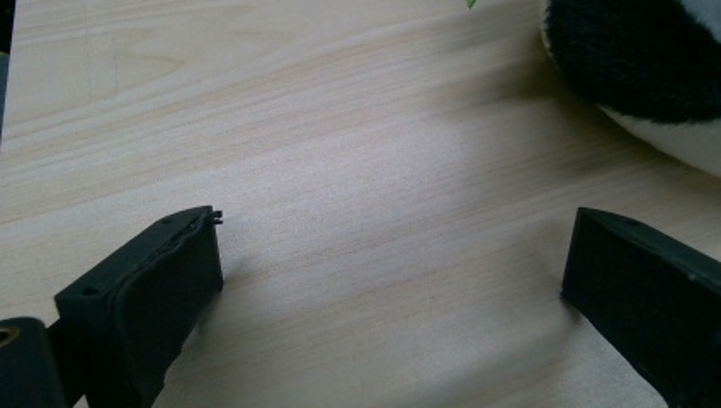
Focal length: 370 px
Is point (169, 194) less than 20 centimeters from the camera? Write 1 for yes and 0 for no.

1

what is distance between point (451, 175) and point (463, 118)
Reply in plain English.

roughly 2.3 centimeters

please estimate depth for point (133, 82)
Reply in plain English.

It's roughly 13.1 centimeters from the lens.

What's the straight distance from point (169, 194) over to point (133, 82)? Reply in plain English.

Roughly 5.0 centimeters in a straight line.

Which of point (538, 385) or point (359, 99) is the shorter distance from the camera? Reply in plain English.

The closer one is point (538, 385).

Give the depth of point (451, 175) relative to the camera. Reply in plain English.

Its depth is about 11.5 centimeters.

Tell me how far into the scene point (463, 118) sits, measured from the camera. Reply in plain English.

It's about 12.4 centimeters away.

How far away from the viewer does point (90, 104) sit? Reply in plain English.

I'd estimate 12.6 centimeters.

